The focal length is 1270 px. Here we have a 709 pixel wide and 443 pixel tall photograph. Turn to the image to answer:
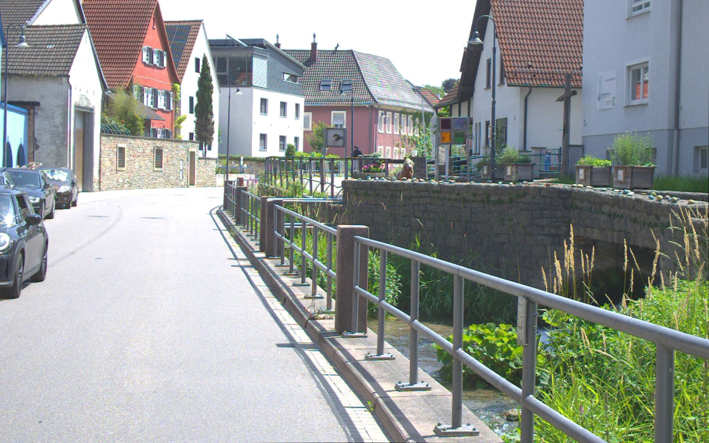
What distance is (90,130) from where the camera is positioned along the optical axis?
62426mm

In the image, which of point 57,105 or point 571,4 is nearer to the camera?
point 571,4

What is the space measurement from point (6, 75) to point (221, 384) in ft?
140

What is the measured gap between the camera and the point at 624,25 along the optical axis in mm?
40300

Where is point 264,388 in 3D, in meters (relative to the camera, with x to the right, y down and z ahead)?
(-0.70, 1.35, 10.05)

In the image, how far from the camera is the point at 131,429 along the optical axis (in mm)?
8172

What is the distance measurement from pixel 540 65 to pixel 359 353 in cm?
3957

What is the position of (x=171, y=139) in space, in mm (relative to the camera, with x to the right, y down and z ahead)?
(-10522, -4474, 73574)

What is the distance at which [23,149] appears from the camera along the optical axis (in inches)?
2158

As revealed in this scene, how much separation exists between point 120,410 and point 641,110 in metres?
31.9

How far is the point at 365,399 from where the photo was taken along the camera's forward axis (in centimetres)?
964

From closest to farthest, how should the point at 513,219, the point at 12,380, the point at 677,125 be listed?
the point at 12,380 < the point at 513,219 < the point at 677,125

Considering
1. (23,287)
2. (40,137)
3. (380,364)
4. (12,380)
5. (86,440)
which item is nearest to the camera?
(86,440)

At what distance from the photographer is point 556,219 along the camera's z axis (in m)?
19.5

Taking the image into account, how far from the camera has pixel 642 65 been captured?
38.7 m

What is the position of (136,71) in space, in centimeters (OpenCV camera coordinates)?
(-1283, -860, 7535)

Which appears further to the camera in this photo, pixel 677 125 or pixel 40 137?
pixel 40 137

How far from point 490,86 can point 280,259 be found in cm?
3598

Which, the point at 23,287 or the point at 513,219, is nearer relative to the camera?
the point at 23,287

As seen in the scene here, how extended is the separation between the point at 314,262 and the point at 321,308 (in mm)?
5370

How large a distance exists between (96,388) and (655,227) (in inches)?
351

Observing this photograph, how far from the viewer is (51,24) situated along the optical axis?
2516 inches

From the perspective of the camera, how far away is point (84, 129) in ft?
196
